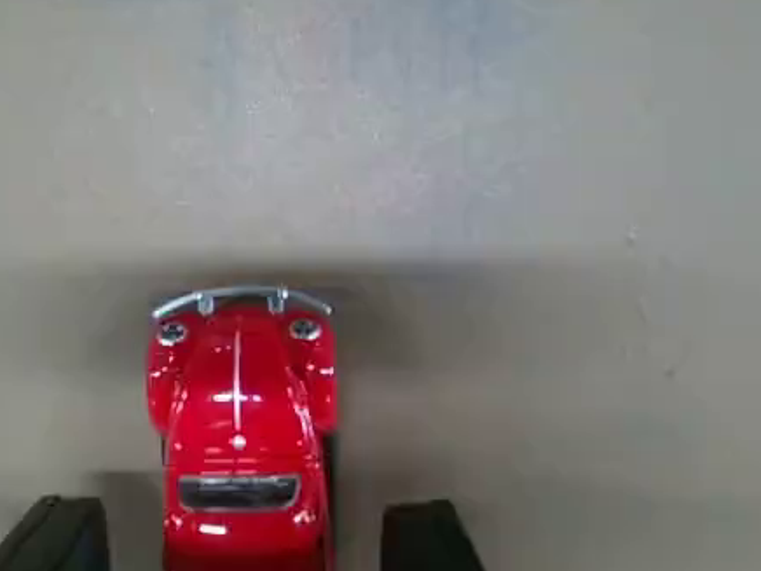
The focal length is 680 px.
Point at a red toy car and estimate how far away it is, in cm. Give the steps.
Pixel: (243, 393)
Endpoints: (164, 503), (331, 499)
Apparent span = √((331 − 164)² + (503 − 499)²) = 167 px
Real span ≈ 3.5 cm
Depth = focal length × real span ÷ apparent span = 680 × 3.5 ÷ 167 = 14.3 cm
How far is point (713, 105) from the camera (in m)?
0.16
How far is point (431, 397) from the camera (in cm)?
17.3
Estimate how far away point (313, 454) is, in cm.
14.0
